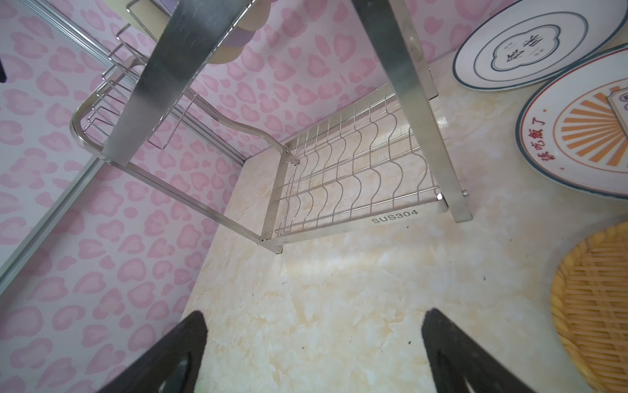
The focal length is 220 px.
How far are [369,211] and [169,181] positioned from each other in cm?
74.6

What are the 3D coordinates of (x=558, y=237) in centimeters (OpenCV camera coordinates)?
(26.9, 4.0, 23.9)

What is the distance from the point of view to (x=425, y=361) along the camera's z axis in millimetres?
263

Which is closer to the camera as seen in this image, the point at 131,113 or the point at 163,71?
the point at 163,71

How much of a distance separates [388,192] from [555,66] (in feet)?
0.93

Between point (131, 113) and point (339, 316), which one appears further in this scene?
point (339, 316)

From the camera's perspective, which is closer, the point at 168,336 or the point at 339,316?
the point at 168,336

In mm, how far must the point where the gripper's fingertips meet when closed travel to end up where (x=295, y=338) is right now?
351

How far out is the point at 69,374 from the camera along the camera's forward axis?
0.56 m

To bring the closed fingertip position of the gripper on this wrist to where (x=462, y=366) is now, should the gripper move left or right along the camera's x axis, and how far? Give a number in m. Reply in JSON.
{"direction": "right", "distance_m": 0.046}

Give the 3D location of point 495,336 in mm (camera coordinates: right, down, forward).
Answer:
(197, 140, 235)

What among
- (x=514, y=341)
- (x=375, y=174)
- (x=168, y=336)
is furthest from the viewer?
(x=375, y=174)

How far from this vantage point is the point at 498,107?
0.35 meters

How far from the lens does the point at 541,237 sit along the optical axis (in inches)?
9.76

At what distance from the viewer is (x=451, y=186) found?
25.4 cm

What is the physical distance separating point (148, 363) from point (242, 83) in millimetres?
760

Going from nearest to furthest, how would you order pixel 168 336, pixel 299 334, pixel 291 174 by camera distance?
1. pixel 168 336
2. pixel 299 334
3. pixel 291 174

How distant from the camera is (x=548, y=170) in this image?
0.26 m

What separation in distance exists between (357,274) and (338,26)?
517 mm

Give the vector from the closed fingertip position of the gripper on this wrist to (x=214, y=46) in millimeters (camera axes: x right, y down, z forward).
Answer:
(-74, -159, 75)

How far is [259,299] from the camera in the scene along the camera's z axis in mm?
500

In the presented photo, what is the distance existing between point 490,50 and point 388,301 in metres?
0.46

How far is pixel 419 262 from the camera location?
1.041 ft

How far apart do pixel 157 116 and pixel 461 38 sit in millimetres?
598

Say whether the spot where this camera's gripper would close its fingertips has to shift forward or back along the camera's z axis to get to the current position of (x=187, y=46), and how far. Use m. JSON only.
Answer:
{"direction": "forward", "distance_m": 0.078}

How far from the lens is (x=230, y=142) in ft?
3.14

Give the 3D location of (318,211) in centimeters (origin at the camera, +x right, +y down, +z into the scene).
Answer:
(1.4, 3.1, 50.8)
